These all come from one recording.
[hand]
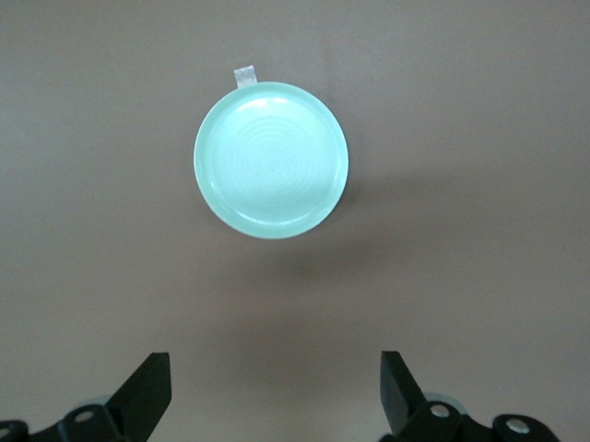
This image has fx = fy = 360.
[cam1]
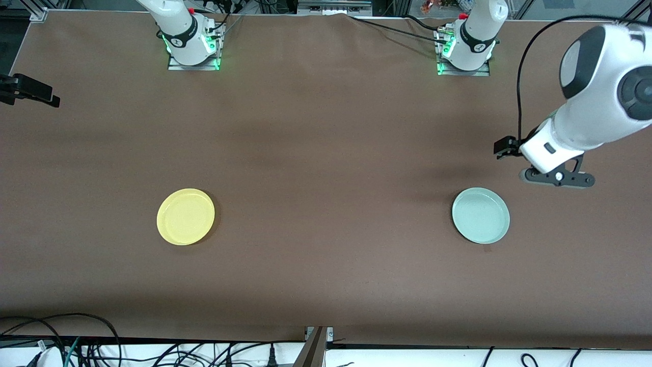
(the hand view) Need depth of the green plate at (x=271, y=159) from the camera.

About 17.2 inches

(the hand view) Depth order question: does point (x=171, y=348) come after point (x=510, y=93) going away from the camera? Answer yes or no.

Yes

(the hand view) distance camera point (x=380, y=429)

About 21.2 inches

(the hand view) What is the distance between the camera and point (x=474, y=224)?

About 17.6 inches

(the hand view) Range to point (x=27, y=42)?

About 16.6 inches

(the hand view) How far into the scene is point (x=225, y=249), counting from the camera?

About 18.8 inches

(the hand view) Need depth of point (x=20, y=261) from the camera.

About 19.7 inches

